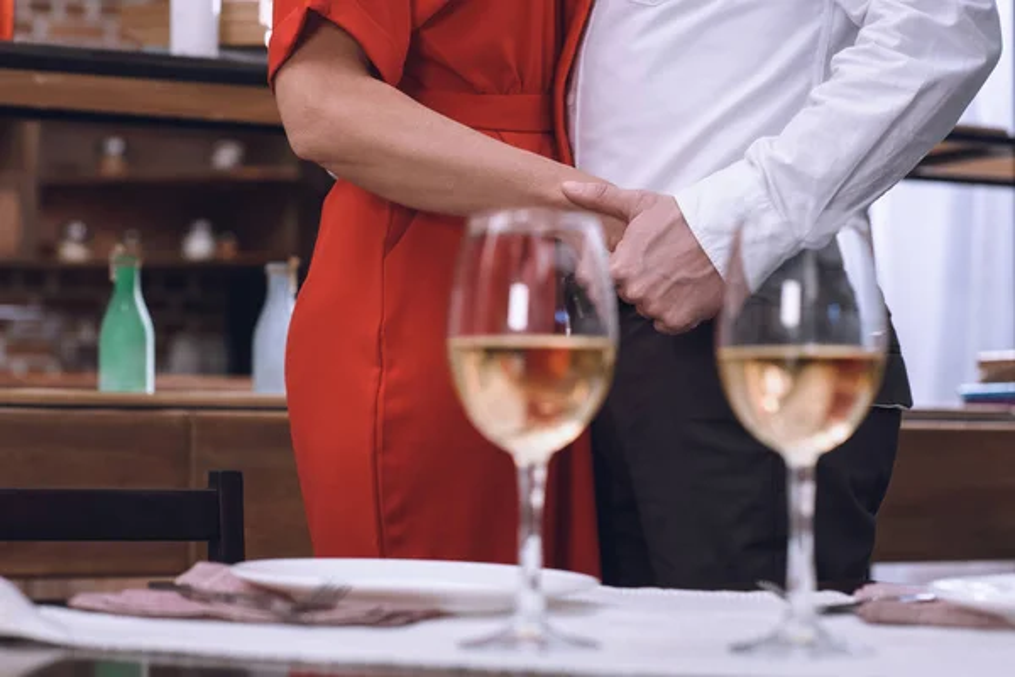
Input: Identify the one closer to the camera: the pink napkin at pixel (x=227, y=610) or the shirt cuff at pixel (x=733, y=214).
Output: The pink napkin
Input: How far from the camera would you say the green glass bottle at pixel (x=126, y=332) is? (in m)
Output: 3.284 metres
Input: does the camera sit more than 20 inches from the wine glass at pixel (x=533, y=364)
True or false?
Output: True
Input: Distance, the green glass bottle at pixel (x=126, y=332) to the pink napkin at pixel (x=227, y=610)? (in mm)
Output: 2017 millimetres
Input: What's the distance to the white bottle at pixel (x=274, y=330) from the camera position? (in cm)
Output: 331.9 centimetres
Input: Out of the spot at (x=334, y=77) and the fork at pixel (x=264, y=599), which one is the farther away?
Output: The spot at (x=334, y=77)
